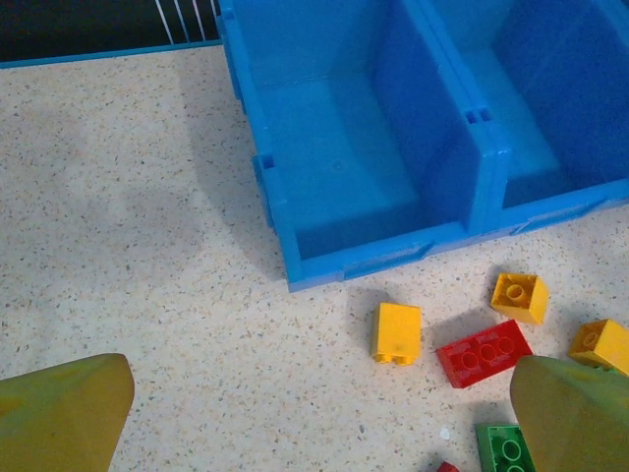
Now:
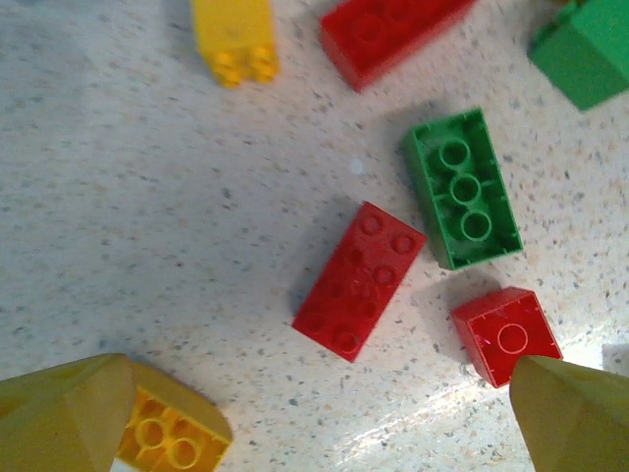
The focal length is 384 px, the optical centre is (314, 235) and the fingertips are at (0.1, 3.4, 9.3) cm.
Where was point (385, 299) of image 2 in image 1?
out of view
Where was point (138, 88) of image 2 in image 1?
[321, 346]
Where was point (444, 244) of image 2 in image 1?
out of view
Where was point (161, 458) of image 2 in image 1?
out of view
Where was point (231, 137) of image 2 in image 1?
[371, 392]
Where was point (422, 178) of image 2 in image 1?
[488, 456]
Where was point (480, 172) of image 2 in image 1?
[525, 468]
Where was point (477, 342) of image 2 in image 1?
out of view
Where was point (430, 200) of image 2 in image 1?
out of view
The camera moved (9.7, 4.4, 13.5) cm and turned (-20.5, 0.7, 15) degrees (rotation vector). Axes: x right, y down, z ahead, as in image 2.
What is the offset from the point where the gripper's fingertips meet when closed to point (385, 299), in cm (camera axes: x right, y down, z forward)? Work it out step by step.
Match in image 1: out of view, so can't triangulate
Depth by eye ~ 16.3 cm
Right of the camera = (x - centre x) * depth / focal length = (385 - 314) * 16.3 / 384 = 3.0 cm
Down from the camera = (y - centre y) * depth / focal length = (299 - 235) * 16.3 / 384 = 2.7 cm
Offset = (right, down, depth) - fingertips = (3.0, 2.7, 16.3) - (0.1, 3.4, 9.3) = (2.9, -0.7, 7.0) cm
Between the fingers? no
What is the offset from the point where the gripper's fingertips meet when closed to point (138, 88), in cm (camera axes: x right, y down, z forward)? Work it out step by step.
Match in image 1: (321, 346)
Lens distortion: small
Corrected for the turn = (321, 346) rotated by (20.5, -0.7, -15) degrees = (326, 202)
Disparity in x = 326 - 138 = 188 px
Pixels from centre = 326 - 314 = 12 px
Depth = (focal length * move right - pixels from centre * move ahead) / disparity = (384 * 9.7 - 12 * 13.5) / 188 = (3724.8 - 162) / 188 = 3562.8 / 188 = 19.0 cm
Right of the camera ~ -8.8 cm
Down from the camera ~ -7.3 cm
Offset = (right, down, depth) - fingertips = (-8.8, -7.3, 19.0) - (0.1, 3.4, 9.3) = (-8.9, -10.7, 9.7) cm
Between the fingers? no
